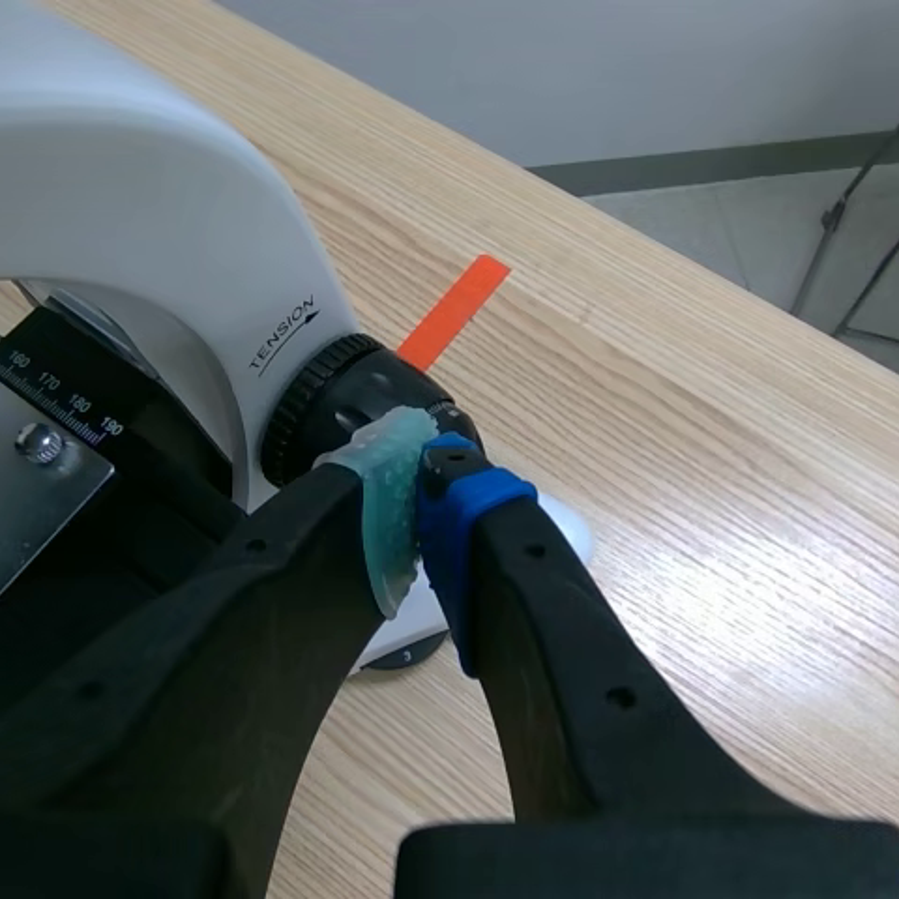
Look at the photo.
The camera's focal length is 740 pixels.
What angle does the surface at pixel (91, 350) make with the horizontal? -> 30°.
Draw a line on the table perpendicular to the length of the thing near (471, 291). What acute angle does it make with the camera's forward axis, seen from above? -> 54°.
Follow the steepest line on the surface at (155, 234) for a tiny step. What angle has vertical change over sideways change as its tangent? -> 85°.
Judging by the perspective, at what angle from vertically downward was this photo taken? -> 22°.
